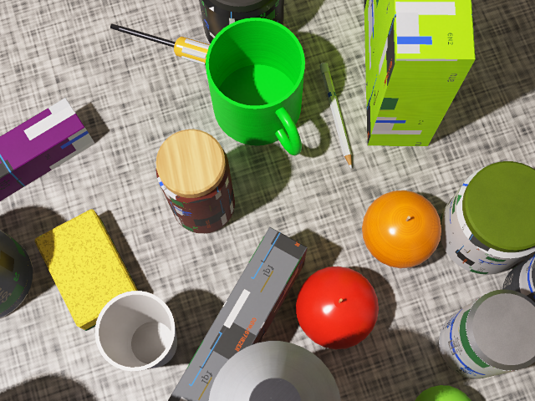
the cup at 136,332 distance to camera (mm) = 772
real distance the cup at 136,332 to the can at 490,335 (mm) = 329
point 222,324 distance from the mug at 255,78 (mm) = 278
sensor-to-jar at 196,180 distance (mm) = 672
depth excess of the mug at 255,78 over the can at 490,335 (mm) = 191
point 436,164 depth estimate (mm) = 820
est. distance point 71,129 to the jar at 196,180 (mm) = 178
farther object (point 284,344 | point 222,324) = point 222,324
